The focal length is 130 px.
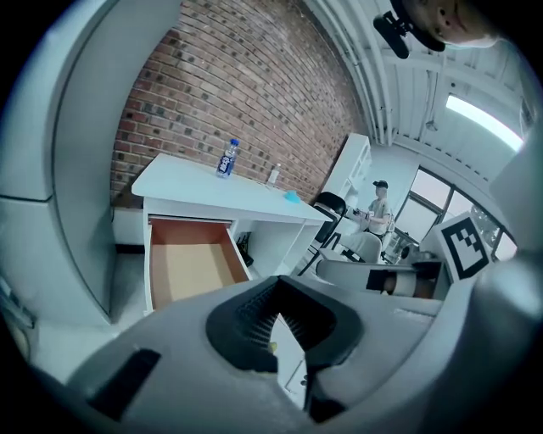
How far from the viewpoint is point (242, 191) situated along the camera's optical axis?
562mm

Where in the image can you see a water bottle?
[226,159]

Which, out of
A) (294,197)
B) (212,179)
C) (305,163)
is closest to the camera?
(212,179)

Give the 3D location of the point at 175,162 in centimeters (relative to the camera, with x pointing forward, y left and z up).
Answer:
(50.9, 50.2, 25.3)

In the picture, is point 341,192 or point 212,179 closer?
point 212,179

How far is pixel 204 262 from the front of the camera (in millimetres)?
418

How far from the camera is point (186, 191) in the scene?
31.0cm

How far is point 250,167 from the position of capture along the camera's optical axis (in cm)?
97.9

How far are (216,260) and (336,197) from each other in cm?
153.3

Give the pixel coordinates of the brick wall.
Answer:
(245, 84)

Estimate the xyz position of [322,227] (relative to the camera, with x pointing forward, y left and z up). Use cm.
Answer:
(153.6, -57.2, -17.7)

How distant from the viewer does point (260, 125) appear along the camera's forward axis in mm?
833

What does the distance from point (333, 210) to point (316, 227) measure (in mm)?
636

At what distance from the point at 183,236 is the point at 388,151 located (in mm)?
3469

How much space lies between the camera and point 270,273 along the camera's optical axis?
39.76 inches

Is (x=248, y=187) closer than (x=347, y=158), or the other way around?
(x=248, y=187)

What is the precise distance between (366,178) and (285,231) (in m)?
2.163

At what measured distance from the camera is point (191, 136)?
614 mm

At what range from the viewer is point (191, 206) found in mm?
340
